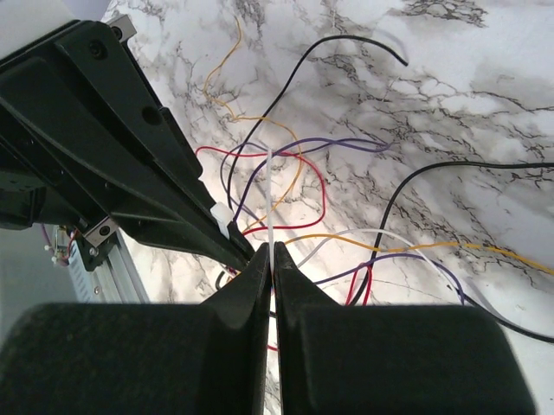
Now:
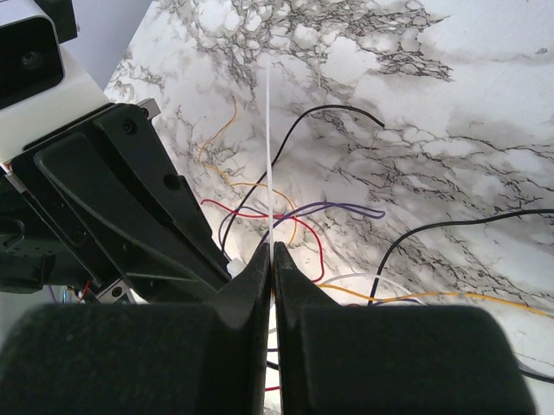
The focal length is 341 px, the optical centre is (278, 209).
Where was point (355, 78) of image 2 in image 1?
[374, 18]
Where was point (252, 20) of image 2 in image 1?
out of view
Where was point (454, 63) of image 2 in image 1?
[491, 5]
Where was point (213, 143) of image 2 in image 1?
[213, 85]
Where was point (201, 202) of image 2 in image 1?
[197, 148]
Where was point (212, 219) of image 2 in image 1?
[207, 165]
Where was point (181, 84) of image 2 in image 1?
[183, 17]
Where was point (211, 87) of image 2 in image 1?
[215, 22]
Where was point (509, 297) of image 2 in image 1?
[512, 270]
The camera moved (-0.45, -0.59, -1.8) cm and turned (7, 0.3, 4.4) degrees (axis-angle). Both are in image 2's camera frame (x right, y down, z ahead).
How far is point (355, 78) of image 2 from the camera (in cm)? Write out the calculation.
Match in image 1: (374, 18)
Lens distortion: small
Corrected for the turn = (374, 18) rotated by (-7, -0.3, -4.4) degrees = (354, 63)
Parallax in y = 63 - 78 = -15 px
Pixels from centre = 63 - 209 = -146 px
Depth = (focal length × move down - pixels from centre × move ahead) / parallax = (341 × (-0.59) - (-146) × (-1.8)) / (-15) = (-201.19 - 262.8) / (-15) = -463.99 / (-15) = 30.9 cm
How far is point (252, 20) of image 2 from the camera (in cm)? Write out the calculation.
Match in image 1: out of view, so can't triangulate
Depth by eye ≈ 41.4 cm
